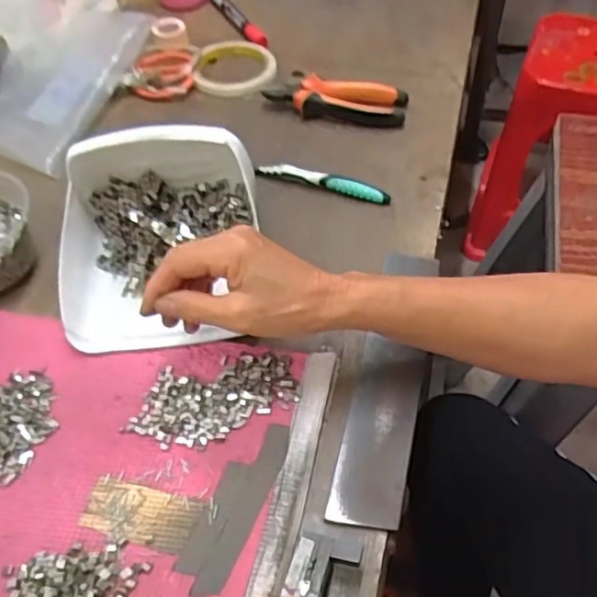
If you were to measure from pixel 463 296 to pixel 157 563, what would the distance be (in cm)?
26.0

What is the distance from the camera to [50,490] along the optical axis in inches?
16.27

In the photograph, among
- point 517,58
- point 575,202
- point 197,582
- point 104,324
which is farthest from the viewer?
point 517,58

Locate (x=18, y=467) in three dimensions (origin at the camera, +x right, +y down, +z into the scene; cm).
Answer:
(-18.4, 11.6, 42.5)

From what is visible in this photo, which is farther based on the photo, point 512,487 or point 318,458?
point 512,487

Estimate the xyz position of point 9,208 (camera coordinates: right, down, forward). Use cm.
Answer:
(-23.5, -6.9, 56.1)

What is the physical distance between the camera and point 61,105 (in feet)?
2.32

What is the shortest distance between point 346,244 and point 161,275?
187 millimetres

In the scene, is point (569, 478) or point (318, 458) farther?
point (569, 478)

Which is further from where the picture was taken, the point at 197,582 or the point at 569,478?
the point at 569,478

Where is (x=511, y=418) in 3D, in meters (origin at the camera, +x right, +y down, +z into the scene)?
(0.244, 0.137, 0.655)

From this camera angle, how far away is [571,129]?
27.64 inches

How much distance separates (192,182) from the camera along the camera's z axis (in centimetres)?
58.7

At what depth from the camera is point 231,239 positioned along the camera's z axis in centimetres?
39.7

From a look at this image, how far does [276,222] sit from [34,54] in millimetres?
372

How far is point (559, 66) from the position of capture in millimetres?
1223

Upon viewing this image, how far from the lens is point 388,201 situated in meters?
0.58

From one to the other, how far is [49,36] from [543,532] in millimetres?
763

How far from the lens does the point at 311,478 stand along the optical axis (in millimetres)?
402

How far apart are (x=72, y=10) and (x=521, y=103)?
0.86 m

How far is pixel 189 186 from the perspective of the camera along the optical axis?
0.59 meters

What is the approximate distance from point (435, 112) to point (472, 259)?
86.5 centimetres

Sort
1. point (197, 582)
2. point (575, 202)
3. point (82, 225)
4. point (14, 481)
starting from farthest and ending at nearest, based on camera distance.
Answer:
point (575, 202), point (82, 225), point (14, 481), point (197, 582)
